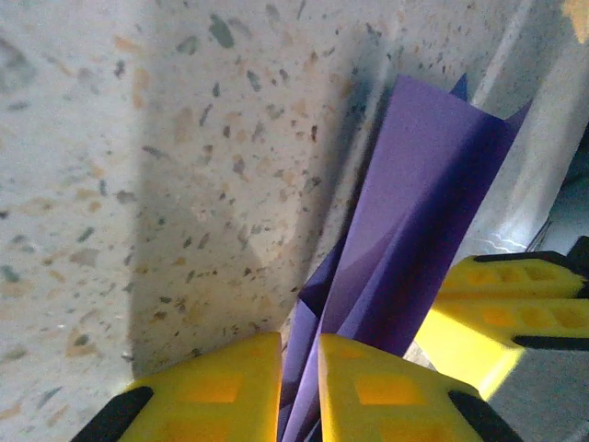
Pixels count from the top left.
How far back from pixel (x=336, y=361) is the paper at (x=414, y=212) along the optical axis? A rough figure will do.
0.03 meters.
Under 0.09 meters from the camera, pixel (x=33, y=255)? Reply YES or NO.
YES.
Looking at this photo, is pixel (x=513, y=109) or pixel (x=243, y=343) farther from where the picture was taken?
Pixel (x=513, y=109).
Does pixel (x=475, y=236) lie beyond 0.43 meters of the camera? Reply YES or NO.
NO.
